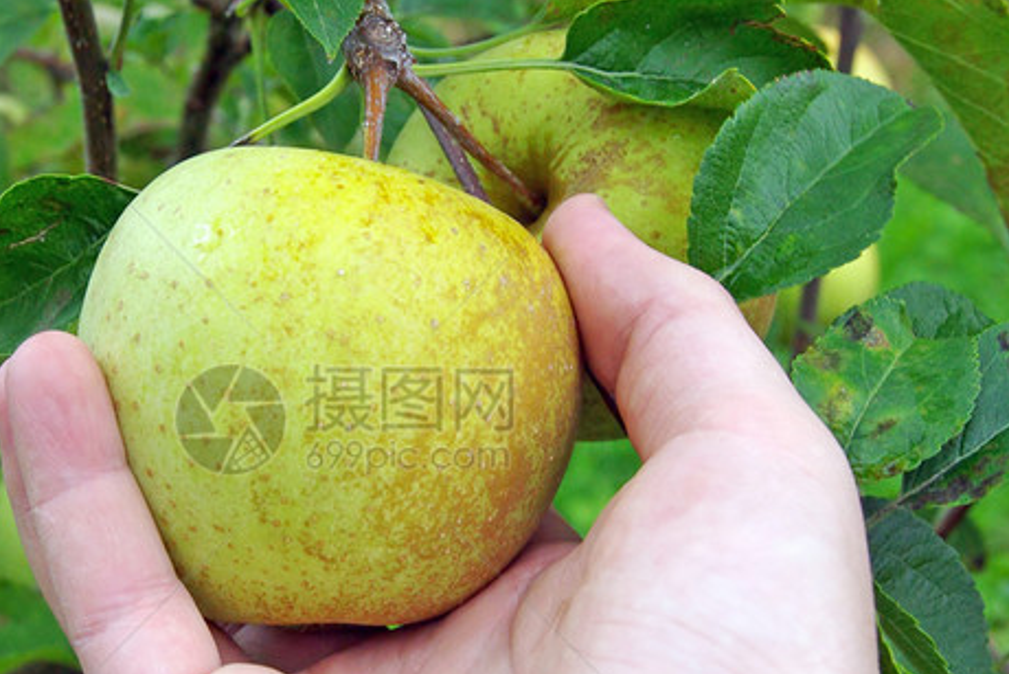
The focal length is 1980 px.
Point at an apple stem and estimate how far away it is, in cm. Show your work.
Pixel: (398, 71)
Edges: (354, 23), (531, 216)
Size in pixels = sqrt((531 - 354)^2 + (216 - 23)^2) = 262 px
Physical size ≈ 3.8 cm
Distance = focal length * physical size / size in pixels = 1980 * 3.8 / 262 = 28.7 cm
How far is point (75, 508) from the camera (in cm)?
28.0
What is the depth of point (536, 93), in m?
0.31
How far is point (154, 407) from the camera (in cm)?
27.0
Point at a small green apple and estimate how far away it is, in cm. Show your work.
Pixel: (334, 383)
Edges: (141, 194), (509, 558)
Size in pixels = sqrt((509 - 141)^2 + (558 - 194)^2) = 518 px
Physical size ≈ 7.1 cm
Distance = focal length * physical size / size in pixels = 1980 * 7.1 / 518 = 27.1 cm
